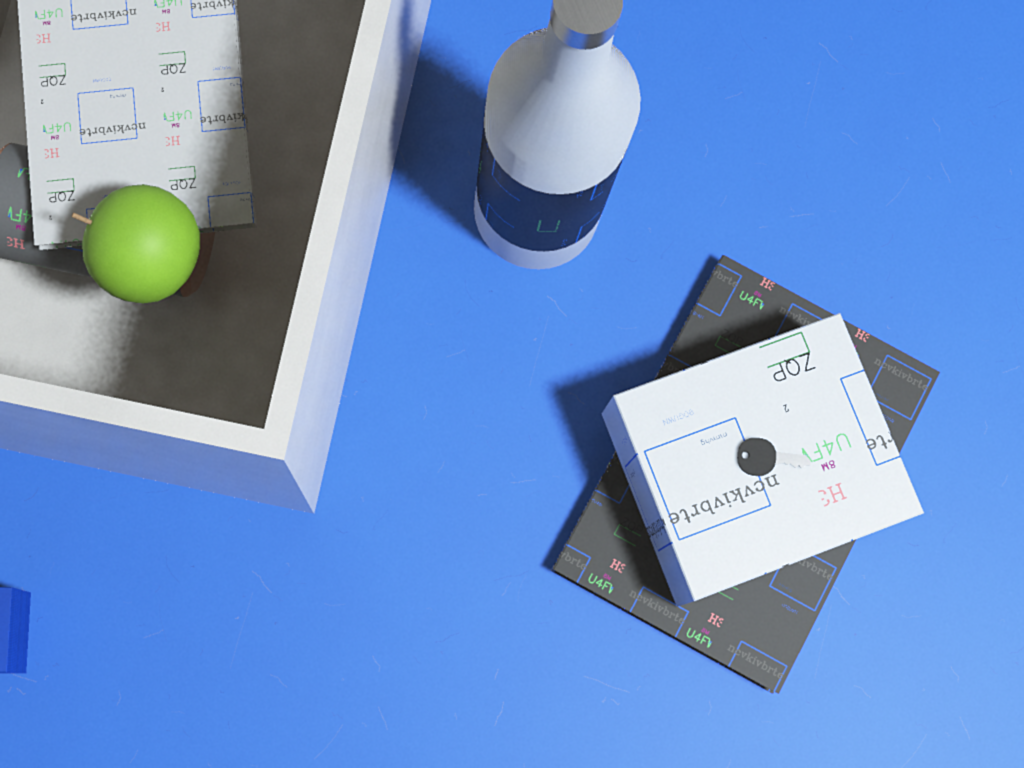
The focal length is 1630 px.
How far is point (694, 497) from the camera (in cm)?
88.3
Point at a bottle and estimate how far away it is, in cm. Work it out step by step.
Position in the image: (555, 135)
Edges: (483, 123), (629, 140)
Apparent size = √((629 - 483)² + (140 - 123)²) = 147 px
Actual size ≈ 7.4 cm
Distance = focal length × actual size / apparent size = 1630 × 7.4 / 147 = 82.1 cm
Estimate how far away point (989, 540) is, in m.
0.965
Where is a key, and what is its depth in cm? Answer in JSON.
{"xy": [765, 457], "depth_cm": 88.6}
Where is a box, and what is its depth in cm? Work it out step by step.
Position in the image: (780, 508)
Edges: (637, 504), (880, 411)
Apparent size = √((880 - 637)² + (504 - 411)²) = 260 px
Actual size ≈ 14.4 cm
Distance = focal length × actual size / apparent size = 1630 × 14.4 / 260 = 90.3 cm
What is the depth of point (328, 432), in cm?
92.7
